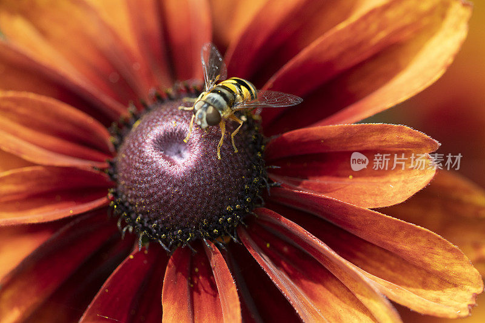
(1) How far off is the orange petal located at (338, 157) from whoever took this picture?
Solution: 8.2 cm
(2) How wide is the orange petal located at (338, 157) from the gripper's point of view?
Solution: 0.9 cm
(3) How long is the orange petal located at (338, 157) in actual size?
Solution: 1.9 cm
